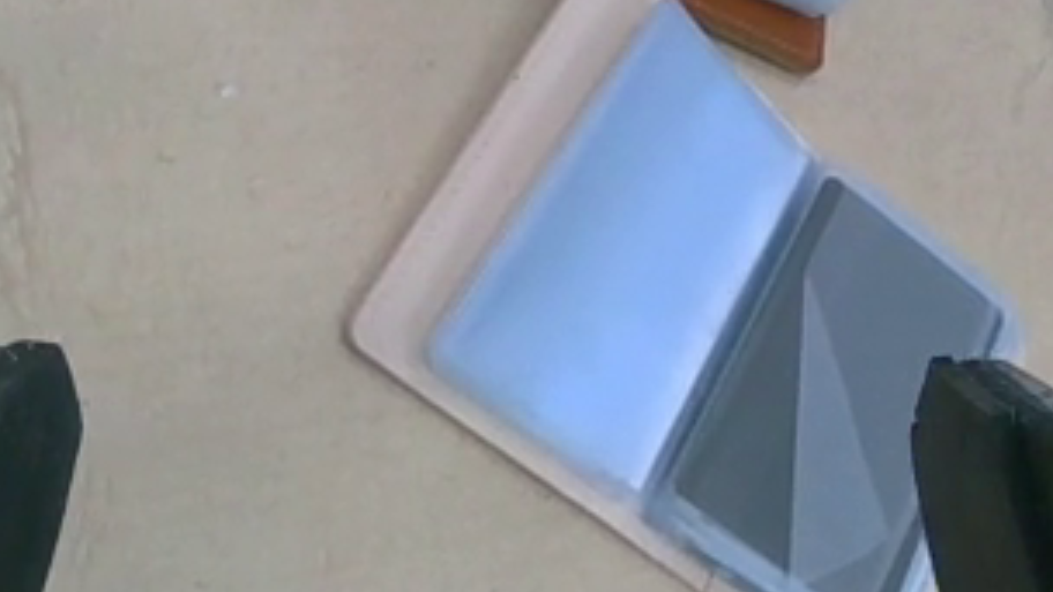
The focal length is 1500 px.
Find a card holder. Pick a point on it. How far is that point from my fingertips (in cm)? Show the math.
Where the fingertips would meet: pixel (491, 383), depth ~ 14.8 cm
Card holder: pixel (652, 302), depth ~ 32.6 cm
Forward = object depth - fingertip depth = 32.6 - 14.8 = 17.8 cm
Right of the fingertips ~ 2.6 cm
Down from the fingertips ~ 1.2 cm
Distance = sqrt(forward**2 + right**2 + down**2) = sqrt(17.8**2 + 2.6**2 + 1.2**2) = 18.0 cm
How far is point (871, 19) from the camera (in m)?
0.385
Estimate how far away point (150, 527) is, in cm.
27.3
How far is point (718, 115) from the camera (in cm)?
33.7
